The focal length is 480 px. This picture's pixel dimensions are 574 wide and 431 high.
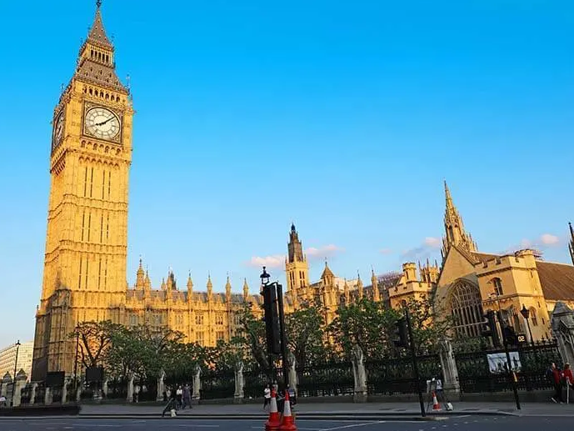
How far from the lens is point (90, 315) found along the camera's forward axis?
6468cm

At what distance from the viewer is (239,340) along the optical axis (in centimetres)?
3563

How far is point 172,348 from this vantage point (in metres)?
47.1

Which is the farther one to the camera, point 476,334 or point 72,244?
point 72,244

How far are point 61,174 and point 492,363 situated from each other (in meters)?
70.6

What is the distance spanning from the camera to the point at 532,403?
55.0 feet

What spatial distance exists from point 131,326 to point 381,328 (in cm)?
4746

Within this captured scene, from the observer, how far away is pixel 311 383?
2608 centimetres

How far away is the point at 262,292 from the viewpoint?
9.86 meters

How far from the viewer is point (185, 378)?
108ft

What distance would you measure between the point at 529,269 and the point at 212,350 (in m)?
33.7

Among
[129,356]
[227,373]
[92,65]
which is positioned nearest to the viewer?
[227,373]

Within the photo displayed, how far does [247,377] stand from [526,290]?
33202mm

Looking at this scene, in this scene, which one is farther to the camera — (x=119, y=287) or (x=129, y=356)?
(x=119, y=287)

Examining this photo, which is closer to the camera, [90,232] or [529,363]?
[529,363]

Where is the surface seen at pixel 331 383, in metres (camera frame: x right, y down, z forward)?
(2.33, 8.77, 24.92)

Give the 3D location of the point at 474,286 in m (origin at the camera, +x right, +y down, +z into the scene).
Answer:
(21.00, 7.95, 53.93)

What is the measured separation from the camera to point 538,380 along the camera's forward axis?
17.8 metres

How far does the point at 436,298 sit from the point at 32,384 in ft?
152

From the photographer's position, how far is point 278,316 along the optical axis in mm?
9544

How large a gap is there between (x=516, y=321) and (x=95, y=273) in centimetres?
5383

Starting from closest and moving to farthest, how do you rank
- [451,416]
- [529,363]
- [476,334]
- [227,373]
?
[451,416]
[529,363]
[227,373]
[476,334]

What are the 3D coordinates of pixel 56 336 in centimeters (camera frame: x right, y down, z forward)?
(-3020, 1581, 6187)
